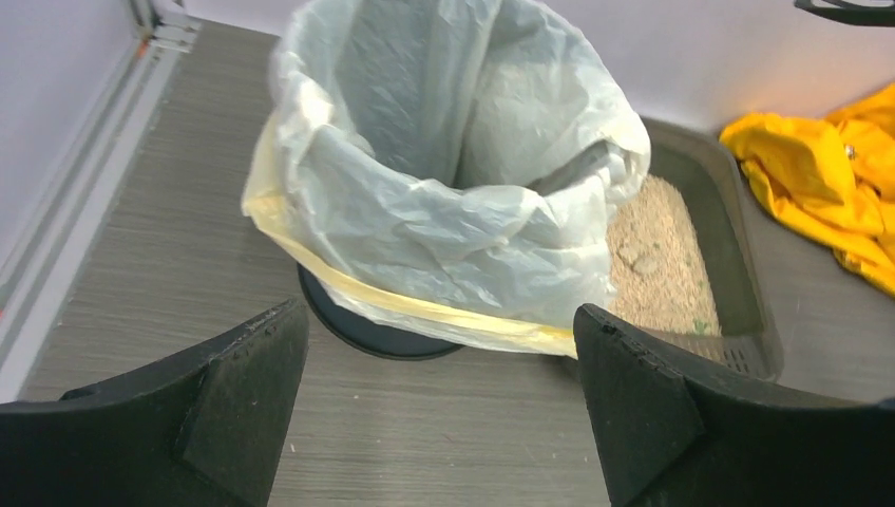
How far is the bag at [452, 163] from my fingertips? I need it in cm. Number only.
31.2
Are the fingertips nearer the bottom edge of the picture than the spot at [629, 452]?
no
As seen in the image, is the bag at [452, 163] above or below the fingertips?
above
